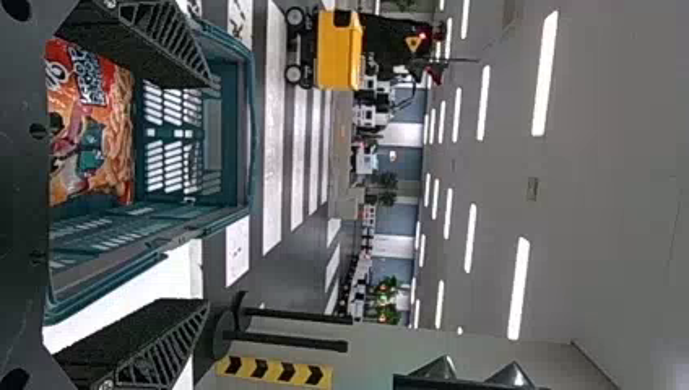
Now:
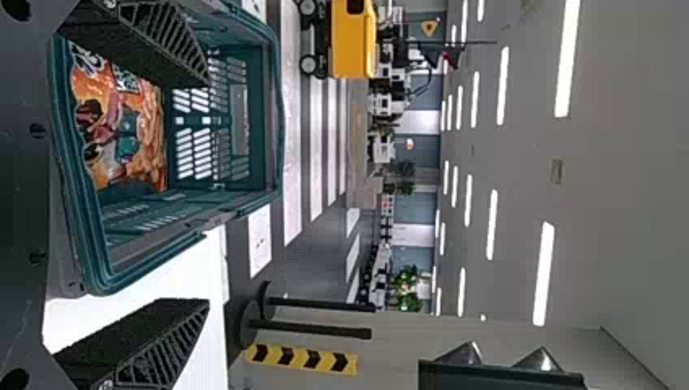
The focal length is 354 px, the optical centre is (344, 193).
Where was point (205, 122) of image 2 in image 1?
[177, 135]
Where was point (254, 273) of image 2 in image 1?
[230, 283]
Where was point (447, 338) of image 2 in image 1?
[421, 352]
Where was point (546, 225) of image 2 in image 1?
[522, 240]
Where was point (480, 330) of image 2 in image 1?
[454, 344]
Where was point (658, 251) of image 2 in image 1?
[626, 268]
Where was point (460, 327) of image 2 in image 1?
[435, 340]
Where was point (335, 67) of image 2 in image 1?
[320, 78]
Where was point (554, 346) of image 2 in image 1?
[527, 361]
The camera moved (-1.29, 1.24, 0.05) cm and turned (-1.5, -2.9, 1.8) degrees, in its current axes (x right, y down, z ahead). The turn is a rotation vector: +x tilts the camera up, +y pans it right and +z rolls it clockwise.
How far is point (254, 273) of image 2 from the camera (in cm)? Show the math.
Match in image 1: (230, 283)
Lens distortion: small
With the camera's turn undone = (230, 283) rotated by (1.5, 2.9, -1.8) degrees = (253, 275)
Shift in y = 275 - 273 = 2 px, too small to triangulate
Estimated depth: about 260.1 cm
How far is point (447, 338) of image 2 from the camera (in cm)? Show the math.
Match in image 1: (421, 352)
Lens distortion: small
With the camera's turn undone = (421, 352) rotated by (1.5, 2.9, -1.8) degrees = (444, 340)
Shift in x = 444 - 447 = -3 px, too small to triangulate
Estimated depth: about 266.9 cm
